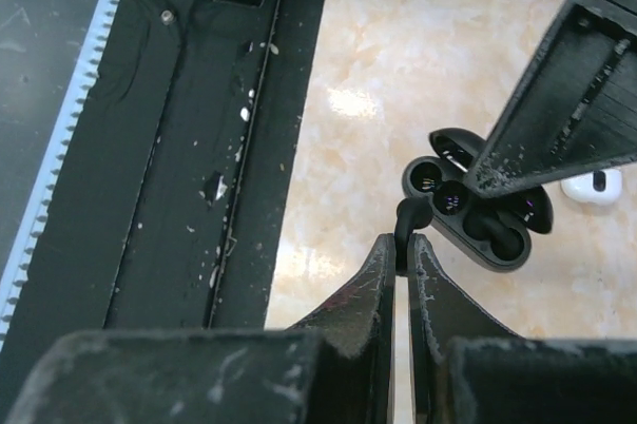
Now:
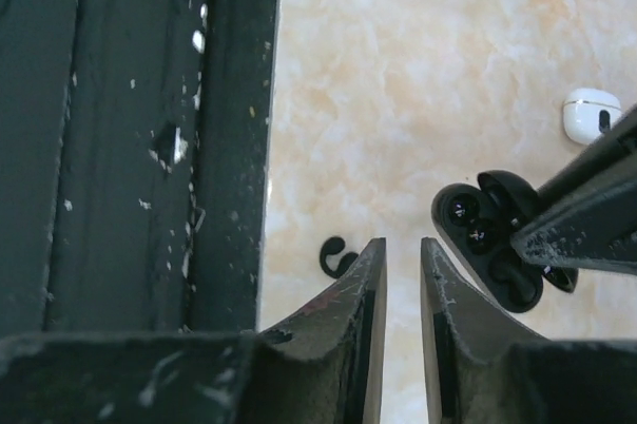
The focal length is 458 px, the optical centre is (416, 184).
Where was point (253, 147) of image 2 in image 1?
[276, 192]
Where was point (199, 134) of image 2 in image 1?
[240, 182]
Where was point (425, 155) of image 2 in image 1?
hidden
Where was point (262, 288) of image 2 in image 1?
[269, 305]
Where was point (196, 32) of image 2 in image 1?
[244, 108]
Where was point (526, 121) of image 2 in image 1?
hidden
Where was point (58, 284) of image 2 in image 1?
[124, 280]
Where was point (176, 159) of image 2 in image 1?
[217, 198]
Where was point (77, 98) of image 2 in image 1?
[158, 153]
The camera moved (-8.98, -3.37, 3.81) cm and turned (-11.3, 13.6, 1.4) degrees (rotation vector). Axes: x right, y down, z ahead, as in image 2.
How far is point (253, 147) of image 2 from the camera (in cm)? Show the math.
Same point in image 1: (276, 192)
Lens distortion: small
Corrected for the turn = (276, 192) rotated by (11.3, -13.6, -1.4) degrees = (140, 101)
Shift in x = 140 − 253 = -113 px
Pixels from centre = 140 − 416 = -276 px
Depth = (focal length × move right − pixels from centre × move ahead) / shift = (458 × (-8.98) − (-276) × 3.81) / (-113) = (-4112.84 − (-1051.56)) / (-113) = -3061.28 / (-113) = 27.1 cm
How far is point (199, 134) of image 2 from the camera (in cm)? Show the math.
Same point in image 1: (240, 182)
Lens distortion: small
Corrected for the turn = (240, 182) rotated by (11.3, -13.6, -1.4) degrees = (93, 90)
Shift in x = 93 − 199 = -106 px
Pixels from centre = 93 − 416 = -323 px
Depth = (focal length × move right − pixels from centre × move ahead) / shift = (458 × (-8.98) − (-323) × 3.81) / (-106) = (-4112.84 − (-1230.63)) / (-106) = -2882.21 / (-106) = 27.2 cm
